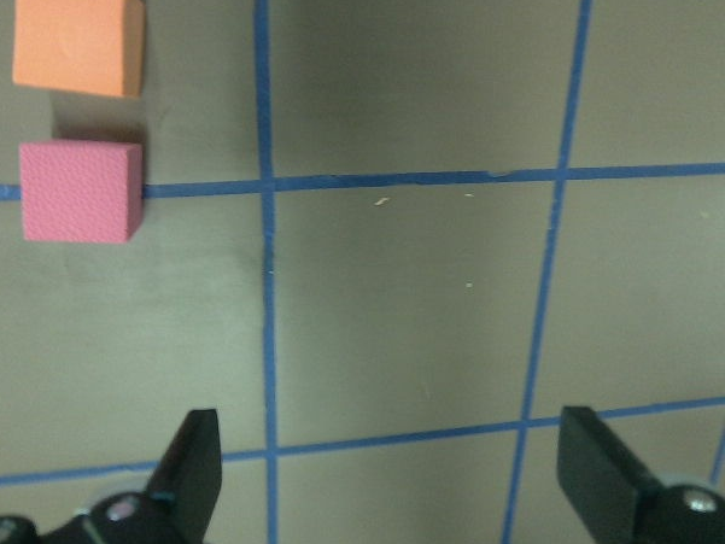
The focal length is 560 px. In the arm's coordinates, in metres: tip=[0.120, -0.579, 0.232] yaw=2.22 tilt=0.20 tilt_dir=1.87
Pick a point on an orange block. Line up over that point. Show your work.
Orange block: at (77, 34)
Going straight down, the gripper lands at: (309, 243)
Gap right in the picture: about -0.117 m
Gap up in the picture: about 0.125 m
Picture right, in the arm's axes = (cos(yaw), sin(yaw)) = (cos(2.22), sin(2.22)) = (-0.605, 0.797)
Picture up, in the arm's axes = (-sin(yaw), cos(yaw)) = (-0.797, -0.605)
Move = gap right * picture right + gap up * picture up = -0.117 * (-0.605, 0.797) + 0.125 * (-0.797, -0.605) = (-0.029, -0.169) m
New position = tip + move = (0.120, -0.579) + (-0.029, -0.169) = (0.091, -0.748) m
Length of the move = sqrt((-0.029)^2 + (-0.169)^2) = 0.171 m
Already lined up (within 0.02 m)? 0.171 >= 0.02, so no
